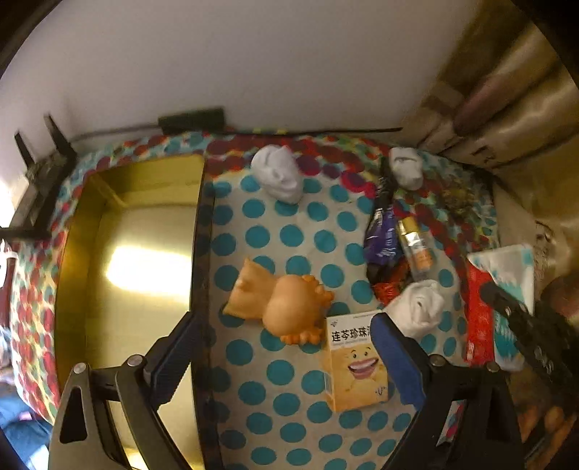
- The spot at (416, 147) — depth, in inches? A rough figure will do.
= 12
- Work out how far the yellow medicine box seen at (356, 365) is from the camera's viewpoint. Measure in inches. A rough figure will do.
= 6
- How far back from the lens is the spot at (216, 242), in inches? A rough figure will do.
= 8
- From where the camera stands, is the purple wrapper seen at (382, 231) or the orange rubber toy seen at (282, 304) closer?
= orange rubber toy
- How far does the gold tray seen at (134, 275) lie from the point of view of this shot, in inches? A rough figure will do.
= 7
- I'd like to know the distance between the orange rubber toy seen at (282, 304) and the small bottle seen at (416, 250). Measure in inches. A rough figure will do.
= 6
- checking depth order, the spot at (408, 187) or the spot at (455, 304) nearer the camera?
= spot at (455, 304)
